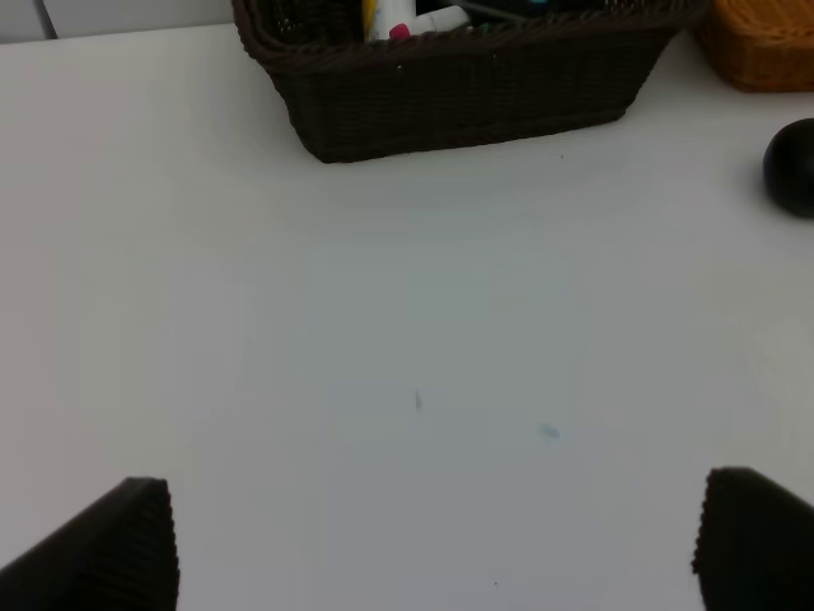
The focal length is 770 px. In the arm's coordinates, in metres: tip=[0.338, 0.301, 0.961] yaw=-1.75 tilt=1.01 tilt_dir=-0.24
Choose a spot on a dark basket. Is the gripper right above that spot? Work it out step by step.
Dark basket: at (471, 91)
Spot straight below the gripper: below the picture
Gap right in the picture ~ 0.056 m
Gap up in the picture ~ 0.359 m
Picture right, in the arm's axes = (cos(yaw), sin(yaw)) = (cos(-1.75), sin(-1.75)) = (-0.178, -0.984)
Picture up, in the arm's axes = (-sin(yaw), cos(yaw)) = (0.984, -0.178)
Move = gap right * picture right + gap up * picture up = 0.056 * (-0.178, -0.984) + 0.359 * (0.984, -0.178) = (0.343, -0.119) m
New position = tip + move = (0.338, 0.301) + (0.343, -0.119) = (0.681, 0.182) m
Distance to move = sqrt(0.343**2 + (-0.119)**2) = 0.363 m
Lined up (within 0.02 m)? 0.363 >= 0.02, so no
